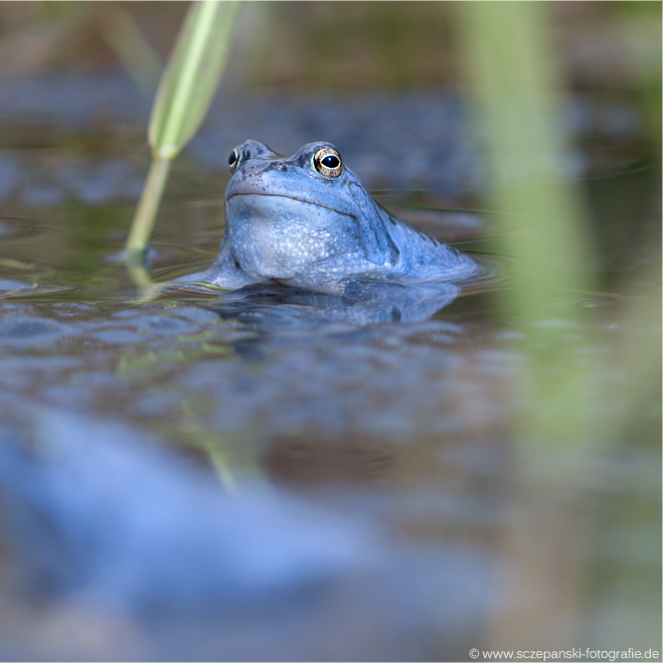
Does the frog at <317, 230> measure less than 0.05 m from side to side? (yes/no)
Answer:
yes
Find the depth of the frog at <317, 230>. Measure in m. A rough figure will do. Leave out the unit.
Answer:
0.24
